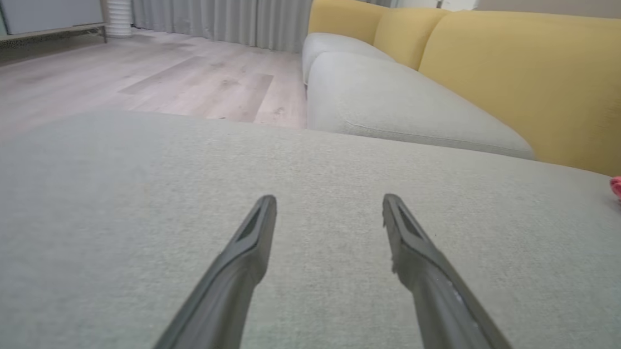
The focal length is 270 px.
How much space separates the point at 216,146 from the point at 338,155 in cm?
14.7

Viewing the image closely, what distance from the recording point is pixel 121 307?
6.19 inches

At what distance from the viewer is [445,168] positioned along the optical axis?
35.0cm

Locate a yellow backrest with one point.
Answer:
(546, 74)

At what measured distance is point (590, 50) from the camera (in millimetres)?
589

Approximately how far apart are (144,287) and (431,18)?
1.794 metres

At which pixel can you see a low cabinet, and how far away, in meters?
(38, 3), 1.670 meters

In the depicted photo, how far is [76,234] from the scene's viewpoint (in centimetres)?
19.5

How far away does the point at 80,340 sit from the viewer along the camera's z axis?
0.141 metres

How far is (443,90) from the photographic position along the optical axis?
3.082 feet

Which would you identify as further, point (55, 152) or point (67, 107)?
point (67, 107)

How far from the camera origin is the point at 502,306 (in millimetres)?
181

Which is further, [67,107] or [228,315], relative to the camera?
[67,107]

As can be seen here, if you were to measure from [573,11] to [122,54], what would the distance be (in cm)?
271.6

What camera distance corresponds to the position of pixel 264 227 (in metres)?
0.089

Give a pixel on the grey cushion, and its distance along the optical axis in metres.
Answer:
(111, 219), 0.210 metres

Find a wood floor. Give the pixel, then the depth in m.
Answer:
(138, 80), 1.663 m

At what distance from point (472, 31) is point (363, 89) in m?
0.687

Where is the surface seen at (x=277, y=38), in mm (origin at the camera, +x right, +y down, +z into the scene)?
(-394, -1656, 3349)

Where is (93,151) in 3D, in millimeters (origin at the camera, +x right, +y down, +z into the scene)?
(-227, -24, 292)
